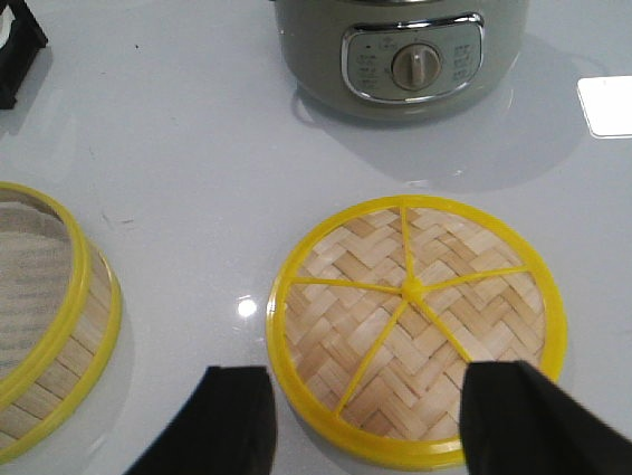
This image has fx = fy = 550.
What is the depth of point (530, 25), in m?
0.625
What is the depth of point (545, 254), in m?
0.454
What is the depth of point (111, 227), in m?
0.499
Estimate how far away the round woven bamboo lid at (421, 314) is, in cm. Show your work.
True span ~ 21.8 cm
Edge pixels: (305, 418), (514, 232)
Apparent span = sqrt((514 - 305)**2 + (418 - 232)**2) = 280 px
Depth = focal length * true span / apparent span = 550 * 21.8 / 280 = 42.8 cm
